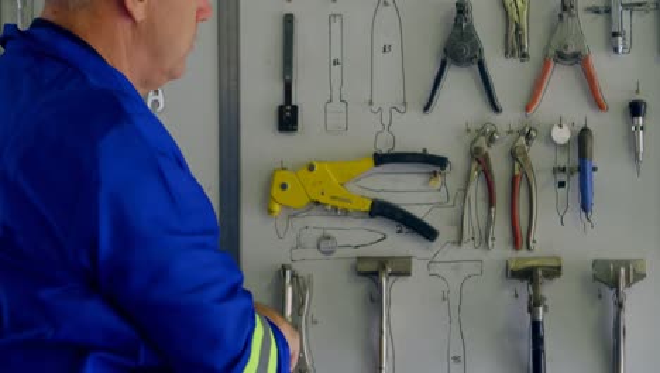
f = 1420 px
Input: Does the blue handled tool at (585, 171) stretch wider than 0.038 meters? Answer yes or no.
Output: no
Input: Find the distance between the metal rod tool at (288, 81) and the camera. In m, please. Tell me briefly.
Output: Depth: 2.26 meters.
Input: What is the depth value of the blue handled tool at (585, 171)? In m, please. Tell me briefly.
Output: Looks like 2.18 meters.
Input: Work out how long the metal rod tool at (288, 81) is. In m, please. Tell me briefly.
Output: 0.19 meters or so.
